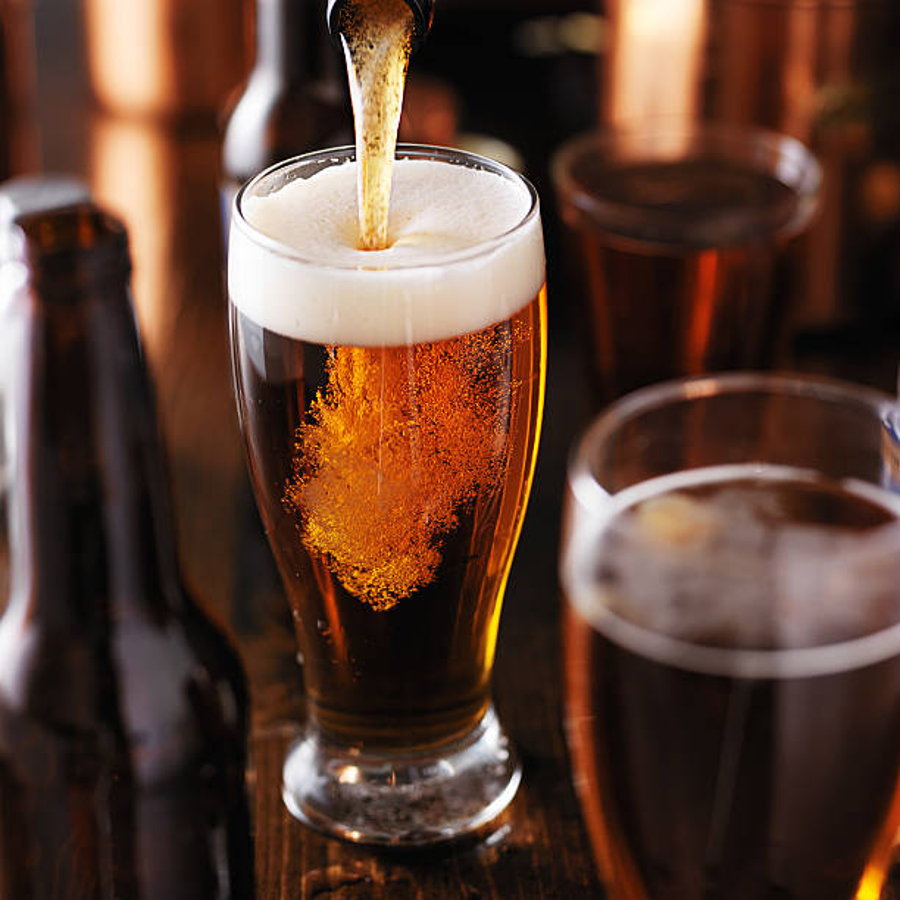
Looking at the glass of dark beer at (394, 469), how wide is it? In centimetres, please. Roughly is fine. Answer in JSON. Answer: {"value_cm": 7}
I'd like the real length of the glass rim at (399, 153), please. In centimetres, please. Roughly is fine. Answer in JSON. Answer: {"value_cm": 8}
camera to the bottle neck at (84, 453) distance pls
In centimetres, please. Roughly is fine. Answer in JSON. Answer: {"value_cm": 56}
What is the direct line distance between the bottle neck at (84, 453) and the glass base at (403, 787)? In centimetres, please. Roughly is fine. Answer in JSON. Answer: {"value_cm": 12}
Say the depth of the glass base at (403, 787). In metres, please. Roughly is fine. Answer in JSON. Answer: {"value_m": 0.60}
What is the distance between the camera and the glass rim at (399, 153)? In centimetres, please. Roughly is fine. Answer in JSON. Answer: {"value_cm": 58}
